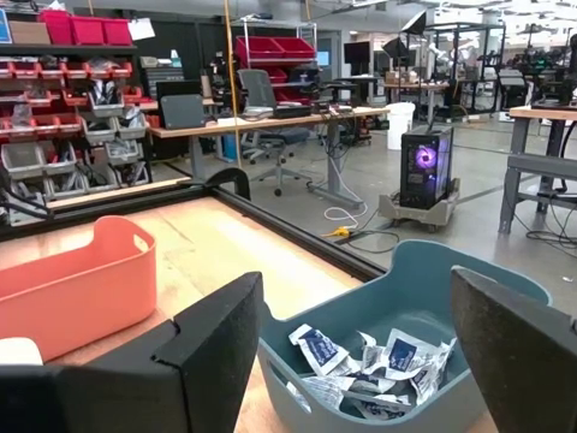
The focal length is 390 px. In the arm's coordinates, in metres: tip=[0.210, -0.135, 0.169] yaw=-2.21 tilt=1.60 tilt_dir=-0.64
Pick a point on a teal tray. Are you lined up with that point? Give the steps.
Teal tray: at (411, 277)
Where the gripper would land if lowered straight down: below the picture
Offset right in the picture: about 0.078 m
Offset up in the picture: about 0.244 m
Picture right, in the arm's axes = (cos(yaw), sin(yaw)) = (cos(-2.21), sin(-2.21)) = (-0.597, -0.803)
Picture up, in the arm's axes = (-sin(yaw), cos(yaw)) = (0.803, -0.597)
Move = offset right * picture right + offset up * picture up = 0.078 * (-0.597, -0.803) + 0.244 * (0.803, -0.597) = (0.149, -0.208) m
New position = tip + move = (0.210, -0.135) + (0.149, -0.208) = (0.359, -0.343) m
Length of the move = sqrt(0.149^2 + (-0.208)^2) = 0.256 m
Lined up (within 0.02 m)? 0.256 >= 0.02, so no
